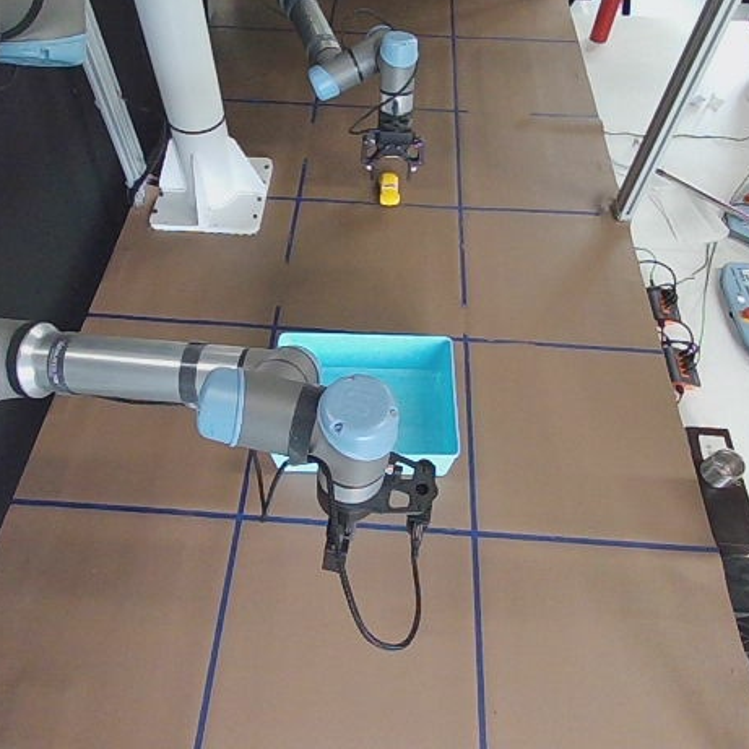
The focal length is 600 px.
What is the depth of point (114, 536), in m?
1.003
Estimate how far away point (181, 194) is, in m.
1.460
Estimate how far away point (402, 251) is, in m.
1.386
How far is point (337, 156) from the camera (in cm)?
157.7
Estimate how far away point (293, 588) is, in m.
0.956
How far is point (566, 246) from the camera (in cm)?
139.5
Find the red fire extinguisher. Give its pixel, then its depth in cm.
(601, 30), 208.7 cm
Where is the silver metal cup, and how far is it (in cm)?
(718, 468), 108.0 cm
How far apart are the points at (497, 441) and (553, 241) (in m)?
0.554
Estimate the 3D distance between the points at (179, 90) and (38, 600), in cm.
96.1
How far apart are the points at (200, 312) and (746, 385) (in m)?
1.188
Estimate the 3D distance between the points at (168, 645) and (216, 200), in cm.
95.9
